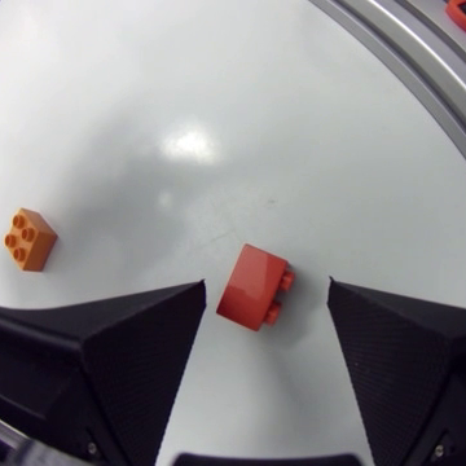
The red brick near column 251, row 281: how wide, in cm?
2.1 cm
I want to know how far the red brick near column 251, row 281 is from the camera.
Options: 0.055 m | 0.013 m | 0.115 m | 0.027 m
0.115 m
